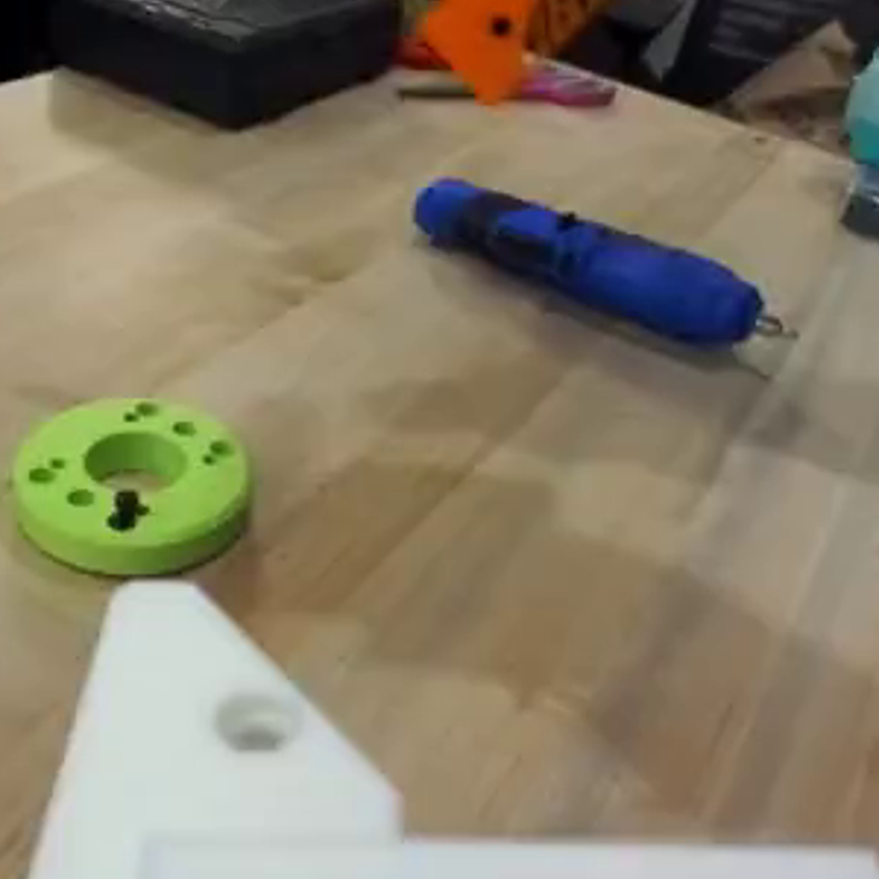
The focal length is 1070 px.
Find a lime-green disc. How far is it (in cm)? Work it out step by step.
Location: (147, 446)
Edge pixels: (13, 487), (250, 487)
Size in pixels = 250 - 13 = 237 px
Physical size: about 8.5 cm
Depth = focal length * physical size / size in pixels = 1070 * 8.5 / 237 = 38.4 cm
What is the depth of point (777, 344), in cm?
60.9
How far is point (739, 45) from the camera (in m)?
1.782
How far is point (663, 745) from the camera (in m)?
0.362
